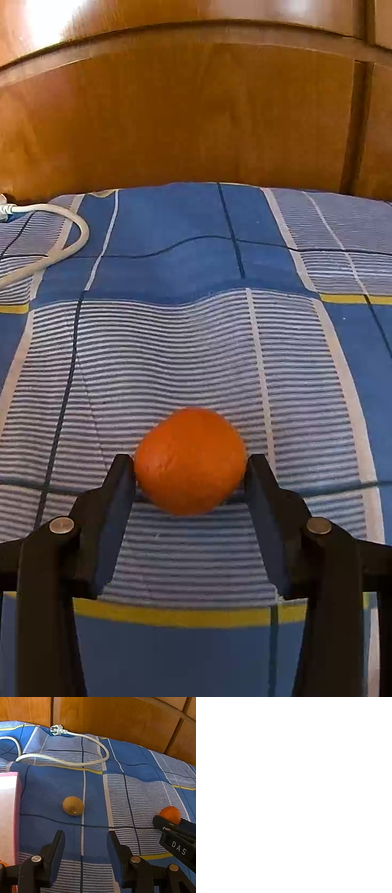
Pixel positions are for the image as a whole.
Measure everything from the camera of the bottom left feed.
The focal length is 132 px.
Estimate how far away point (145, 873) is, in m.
0.061
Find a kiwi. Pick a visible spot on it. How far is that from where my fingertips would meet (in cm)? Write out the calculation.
Where the fingertips would meet: at (84, 833), depth: about 13.1 cm
Kiwi: at (73, 805), depth: about 17.1 cm
Forward = object depth - fingertip depth = 17.1 - 13.1 = 4.0 cm
Right of the fingertips: about -1.5 cm
Down from the fingertips: about -2.6 cm
Straight-line distance = sqrt(forward^2 + right^2 + down^2) = sqrt(4.0^2 + (-1.5)^2 + (-2.6)^2) = 5.0 cm
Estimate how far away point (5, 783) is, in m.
0.172
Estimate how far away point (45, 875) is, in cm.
6.4
